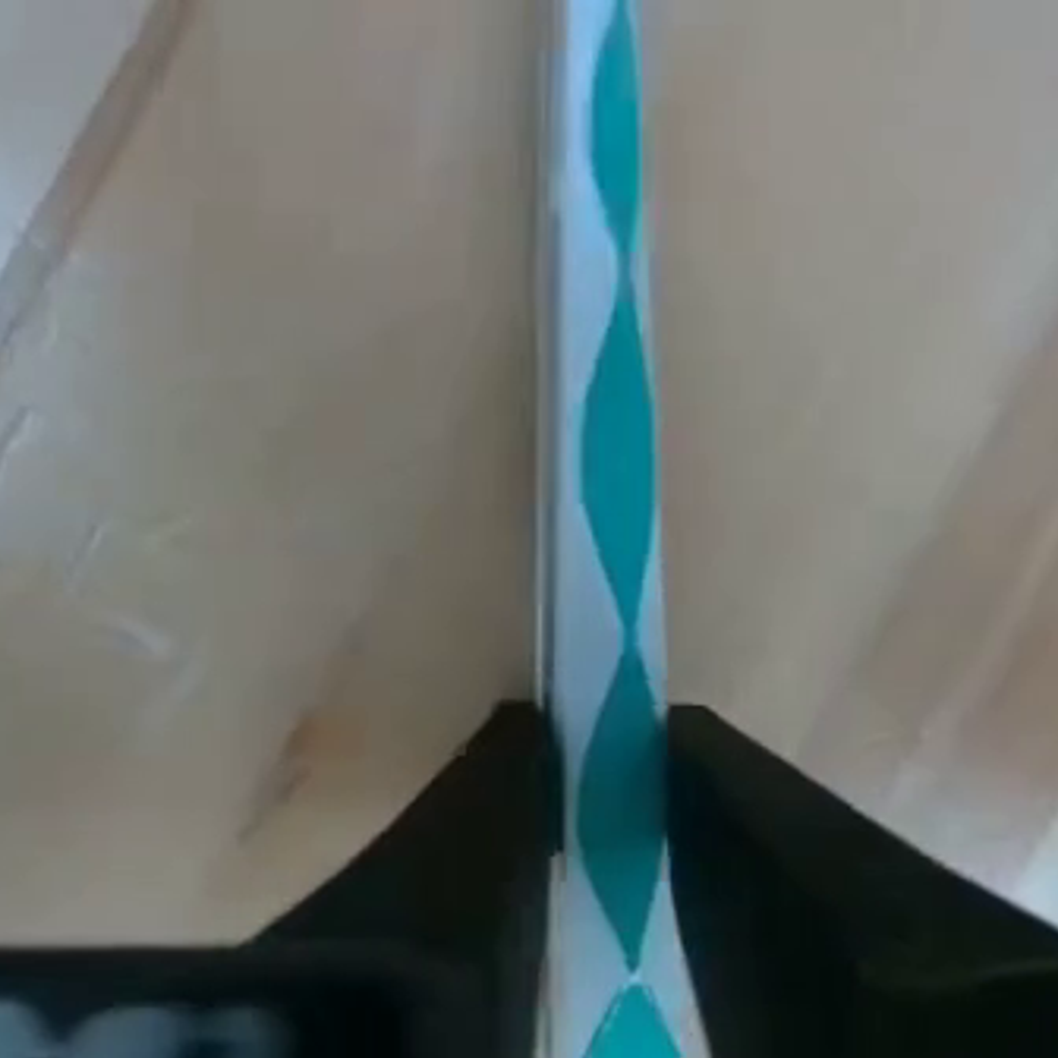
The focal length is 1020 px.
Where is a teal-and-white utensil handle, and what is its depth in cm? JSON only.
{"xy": [618, 971], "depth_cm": 9.9}
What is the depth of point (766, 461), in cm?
9.0
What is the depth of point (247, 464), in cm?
8.1
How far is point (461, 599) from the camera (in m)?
0.087
